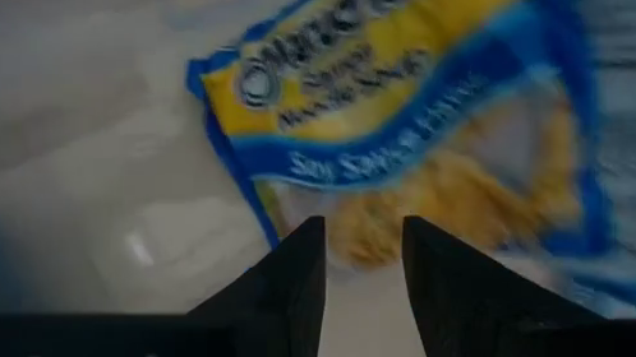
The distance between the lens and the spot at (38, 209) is 19 centimetres.
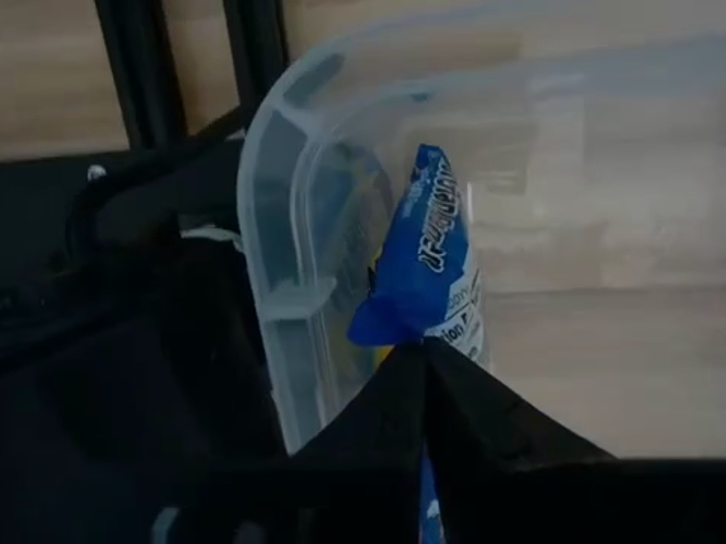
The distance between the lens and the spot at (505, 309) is 26 centimetres.
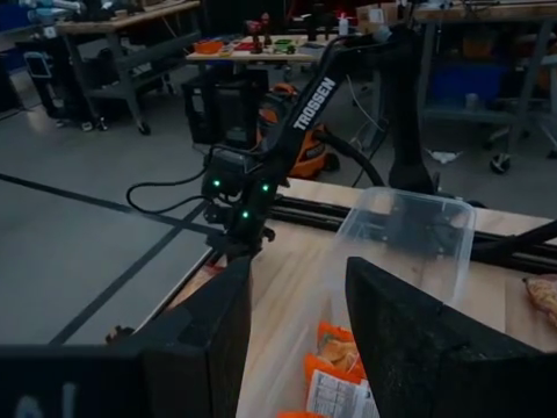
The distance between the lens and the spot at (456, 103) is 271 centimetres.
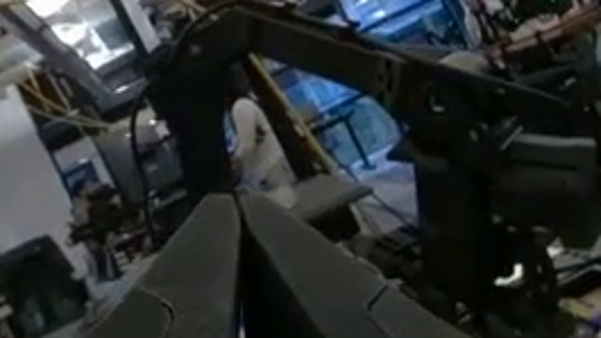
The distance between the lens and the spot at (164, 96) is 69 centimetres.
